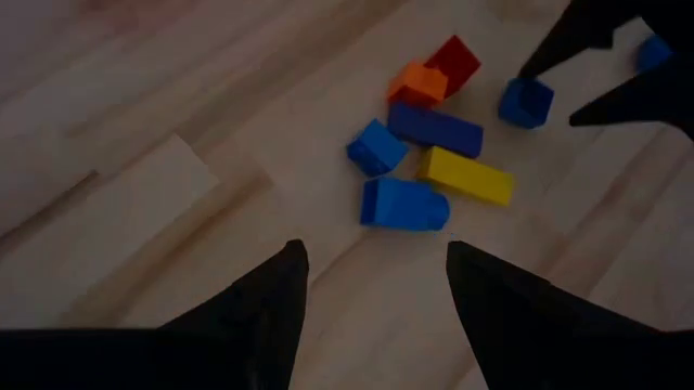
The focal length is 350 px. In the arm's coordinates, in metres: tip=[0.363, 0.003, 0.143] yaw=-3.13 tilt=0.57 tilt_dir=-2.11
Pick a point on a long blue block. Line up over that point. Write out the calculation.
Long blue block: pixel (654, 50)
Going straight down, the gripper lands at: (299, 251)
Error right in the picture ≈ 0.332 m
Error up in the picture ≈ 0.187 m
Picture right, in the arm's axes = (cos(yaw), sin(yaw)) = (cos(-3.13), sin(-3.13)) = (-1.000, -0.012)
Picture up, in the arm's axes = (-sin(yaw), cos(yaw)) = (0.012, -1.000)
Move = error right × picture right + error up × picture up = 0.332 × (-1.000, -0.012) + 0.187 × (0.012, -1.000) = (-0.330, -0.191) m
Goal = tip + move = (0.363, 0.003) + (-0.330, -0.191) = (0.033, -0.188) m
Length of the move = √((-0.330)² + (-0.191)²) = 0.381 m
Lined up already (within 0.02 m)? 0.381 ≥ 0.02, so no
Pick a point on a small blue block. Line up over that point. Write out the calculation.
Small blue block: pixel (376, 151)
Going straight down, the gripper lands at: (299, 251)
Error right in the picture ≈ 0.045 m
Error up in the picture ≈ 0.066 m
Picture right, in the arm's axes = (cos(yaw), sin(yaw)) = (cos(-3.13), sin(-3.13)) = (-1.000, -0.012)
Picture up, in the arm's axes = (-sin(yaw), cos(yaw)) = (0.012, -1.000)
Move = error right × picture right + error up × picture up = 0.045 × (-1.000, -0.012) + 0.066 × (0.012, -1.000) = (-0.044, -0.067) m
Goal = tip + move = (0.363, 0.003) + (-0.044, -0.067) = (0.319, -0.064) m
Length of the move = √((-0.044)² + (-0.067)²) = 0.080 m
Lined up already (within 0.02 m)? 0.080 ≥ 0.02, so no
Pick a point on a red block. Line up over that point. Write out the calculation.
Red block: pixel (453, 60)
Going straight down, the gripper lands at: (299, 251)
Error right in the picture ≈ 0.111 m
Error up in the picture ≈ 0.144 m
Picture right, in the arm's axes = (cos(yaw), sin(yaw)) = (cos(-3.13), sin(-3.13)) = (-1.000, -0.012)
Picture up, in the arm's axes = (-sin(yaw), cos(yaw)) = (0.012, -1.000)
Move = error right × picture right + error up × picture up = 0.111 × (-1.000, -0.012) + 0.144 × (0.012, -1.000) = (-0.109, -0.145) m
Goal = tip + move = (0.363, 0.003) + (-0.109, -0.145) = (0.254, -0.142) m
Length of the move = √((-0.109)² + (-0.145)²) = 0.181 m
Lined up already (within 0.02 m)? 0.181 ≥ 0.02, so no
